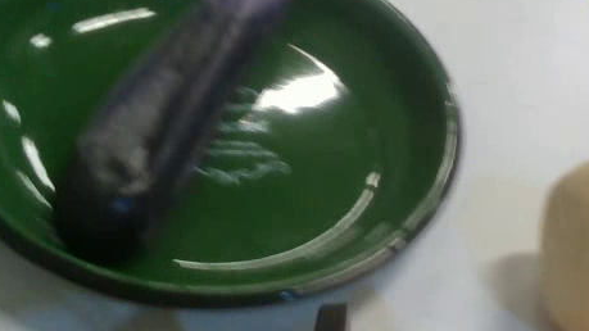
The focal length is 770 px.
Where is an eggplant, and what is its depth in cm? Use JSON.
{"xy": [139, 148], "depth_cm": 30.4}
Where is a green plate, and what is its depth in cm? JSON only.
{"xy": [327, 167], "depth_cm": 36.6}
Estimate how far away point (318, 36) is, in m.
0.41
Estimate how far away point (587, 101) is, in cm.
44.5
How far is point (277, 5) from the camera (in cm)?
39.1
